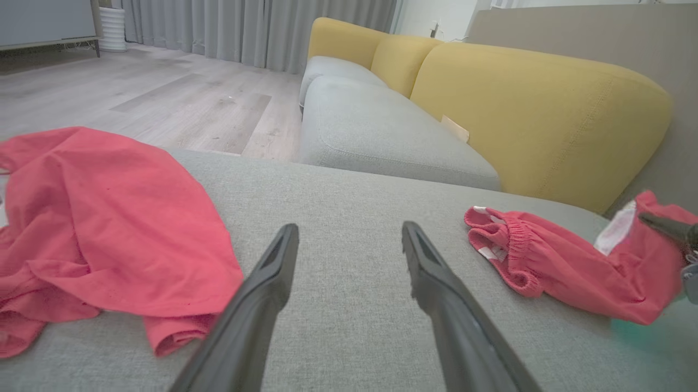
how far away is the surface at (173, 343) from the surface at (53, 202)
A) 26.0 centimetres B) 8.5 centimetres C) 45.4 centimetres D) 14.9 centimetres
D
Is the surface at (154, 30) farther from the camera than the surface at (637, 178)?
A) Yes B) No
A
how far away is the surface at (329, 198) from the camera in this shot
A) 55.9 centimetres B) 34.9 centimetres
B
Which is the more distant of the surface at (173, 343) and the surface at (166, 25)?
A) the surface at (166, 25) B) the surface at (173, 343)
A
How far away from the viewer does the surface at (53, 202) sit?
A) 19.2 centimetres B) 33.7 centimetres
A
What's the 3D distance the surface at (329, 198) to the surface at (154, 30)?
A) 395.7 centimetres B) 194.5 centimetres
A
